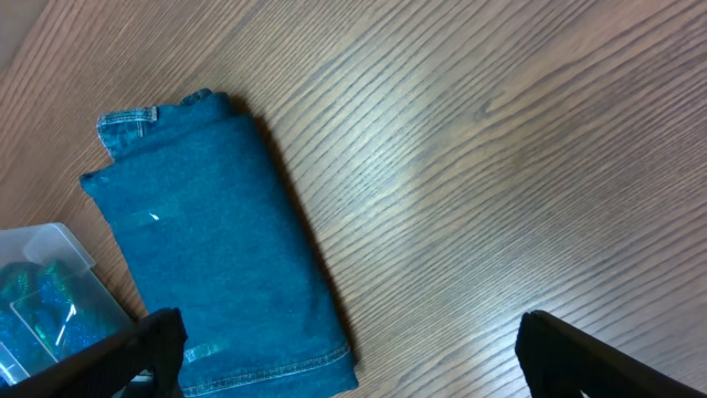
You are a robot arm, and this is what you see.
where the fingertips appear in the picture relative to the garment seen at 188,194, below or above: below
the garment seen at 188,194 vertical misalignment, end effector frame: down: 5.5 cm
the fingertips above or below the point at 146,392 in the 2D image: above
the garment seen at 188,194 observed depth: 31.1 cm
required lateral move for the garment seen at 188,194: left
